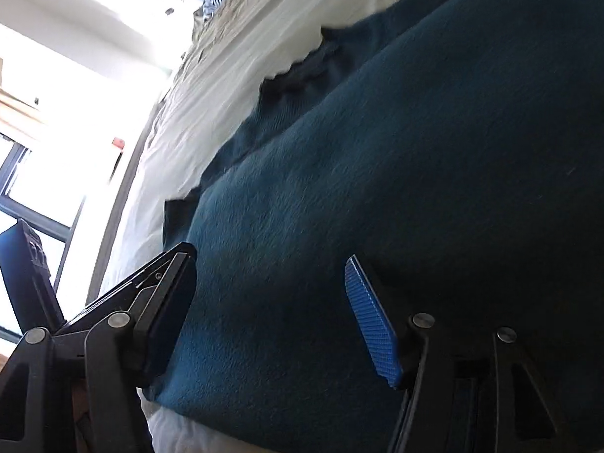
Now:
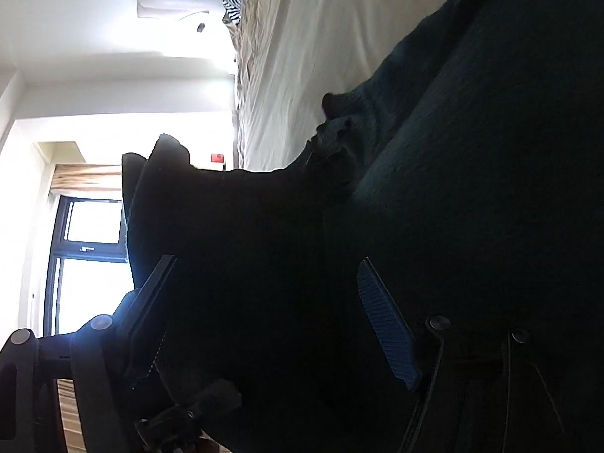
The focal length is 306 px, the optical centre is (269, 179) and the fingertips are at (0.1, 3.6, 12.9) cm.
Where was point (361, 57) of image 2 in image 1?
[373, 4]
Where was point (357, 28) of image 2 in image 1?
out of view
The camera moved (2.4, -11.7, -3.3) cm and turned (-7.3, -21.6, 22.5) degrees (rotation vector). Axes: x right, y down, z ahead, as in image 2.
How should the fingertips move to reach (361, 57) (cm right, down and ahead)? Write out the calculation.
Match in image 1: (373, 4)
Lens distortion: too large to triangulate
Depth ≈ 18.7 cm
Right of the camera ≈ 6.2 cm
Down from the camera ≈ -8.2 cm
Offset = (right, down, depth) - fingertips = (6.2, -8.2, 18.7) - (0.1, 3.6, 12.9) = (6.1, -11.8, 5.8) cm
Between the fingers? no
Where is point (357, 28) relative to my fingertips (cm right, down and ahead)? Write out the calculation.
Match in image 1: out of view, so can't triangulate
Depth ≈ 18.9 cm
Right of the camera ≈ 6.2 cm
Down from the camera ≈ -10.6 cm
Offset = (right, down, depth) - fingertips = (6.2, -10.6, 18.9) - (0.1, 3.6, 12.9) = (6.1, -14.2, 6.0) cm
Between the fingers? no
